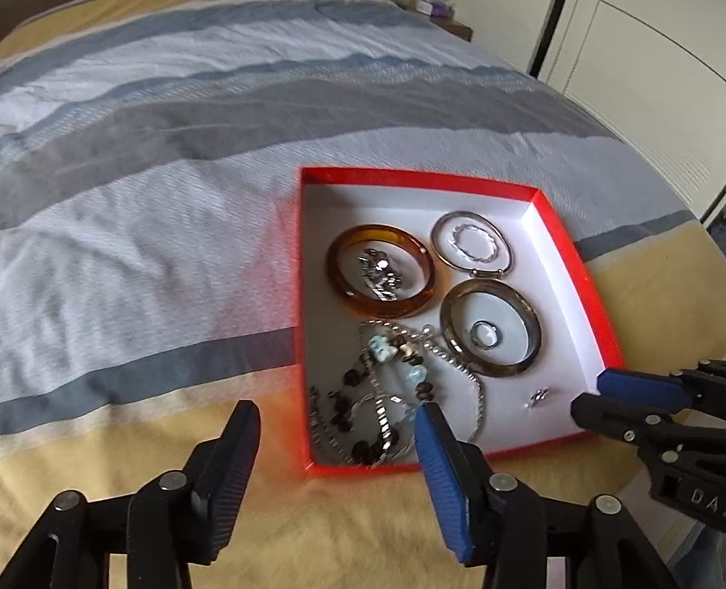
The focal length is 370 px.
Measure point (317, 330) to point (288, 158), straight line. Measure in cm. Roughly 17.2cm.
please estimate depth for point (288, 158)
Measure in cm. Roughly 30.9cm.
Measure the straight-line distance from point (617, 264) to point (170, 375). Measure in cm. Roughly 39.1cm.
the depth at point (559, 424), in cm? Roughly 21.0cm.
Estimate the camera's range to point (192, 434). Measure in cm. Roughly 16.3cm.
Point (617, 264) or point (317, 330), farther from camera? Point (617, 264).
